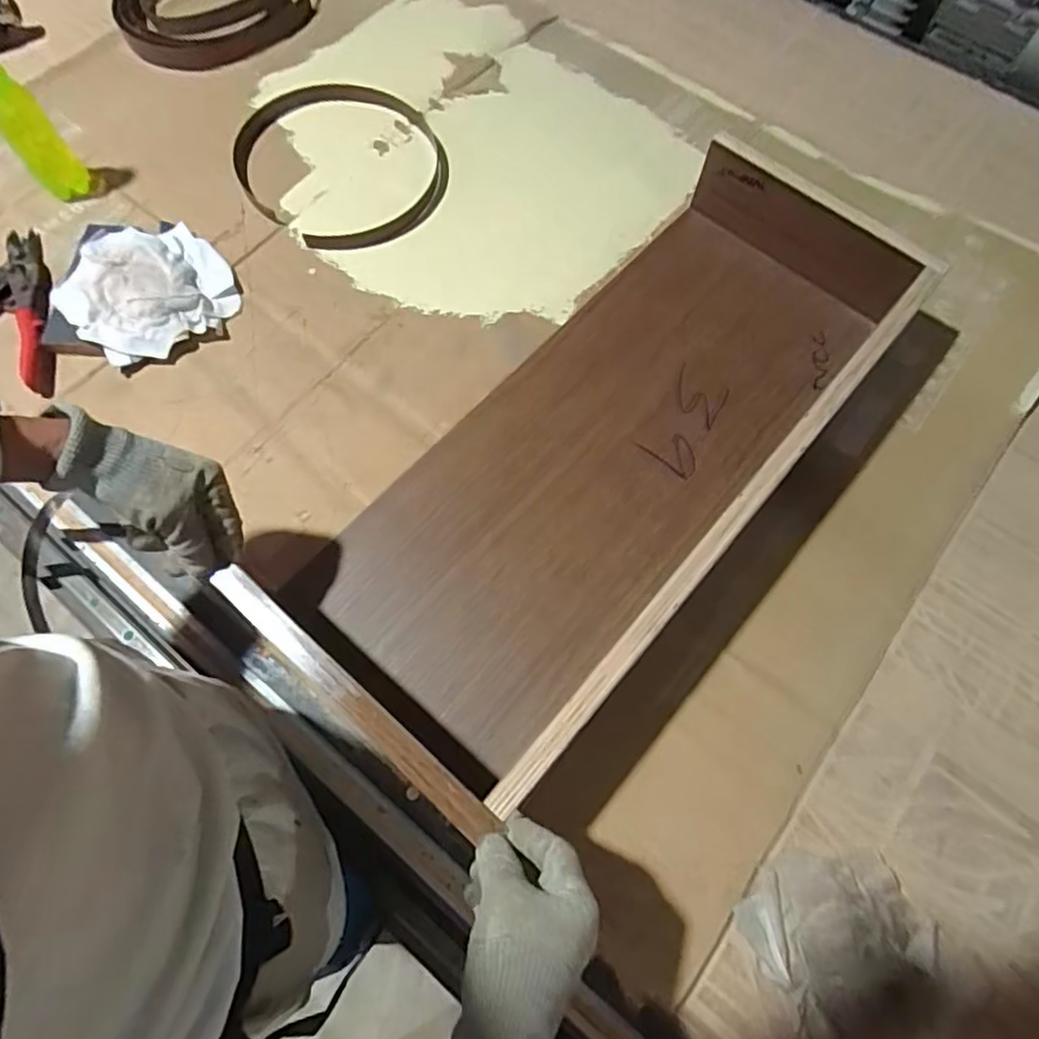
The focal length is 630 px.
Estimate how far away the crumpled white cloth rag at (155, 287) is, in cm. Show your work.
Edge pixels: (50, 297), (242, 297)
Physical span ≈ 22.4 cm
Span in the image = 242 - 50 = 192 px
Depth = focal length · physical span / span in the image = 630 · 22.4 / 192 = 73.5 cm
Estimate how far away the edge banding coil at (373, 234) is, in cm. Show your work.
Edge pixels: (232, 167), (449, 167)
Physical span ≈ 28.0 cm
Span in the image = 449 - 232 = 217 px
Depth = focal length · physical span / span in the image = 630 · 28.0 / 217 = 81.3 cm
